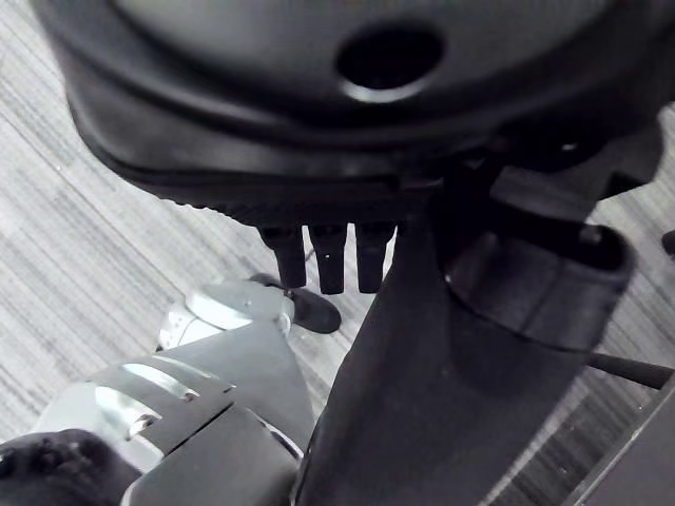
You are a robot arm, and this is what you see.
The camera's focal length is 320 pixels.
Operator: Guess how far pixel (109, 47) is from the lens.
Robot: It's 4.9 centimeters away.
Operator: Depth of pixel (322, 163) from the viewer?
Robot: 6.8 centimeters, roughly.
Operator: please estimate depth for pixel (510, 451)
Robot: Its depth is about 7.2 centimeters.
